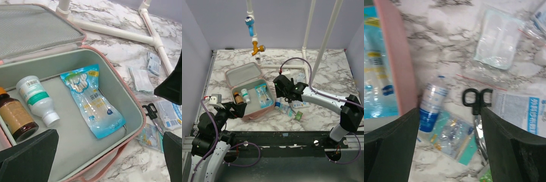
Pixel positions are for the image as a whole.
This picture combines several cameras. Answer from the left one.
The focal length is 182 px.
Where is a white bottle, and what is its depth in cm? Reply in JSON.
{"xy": [38, 100], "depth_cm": 33.4}
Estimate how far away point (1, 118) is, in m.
0.265
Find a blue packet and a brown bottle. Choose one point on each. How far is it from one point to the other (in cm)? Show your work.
Blue packet: pixel (94, 104), depth: about 42.0 cm
Brown bottle: pixel (12, 113), depth: about 30.2 cm
Offset across the image: about 12.5 cm
Depth offset = 42.0 - 30.2 = 11.8 cm
Straight-line distance = sqrt(offset across the image^2 + depth offset^2) = sqrt(12.5^2 + 11.8^2) = 17.2 cm
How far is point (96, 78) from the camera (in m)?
0.431
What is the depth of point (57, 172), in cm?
34.0
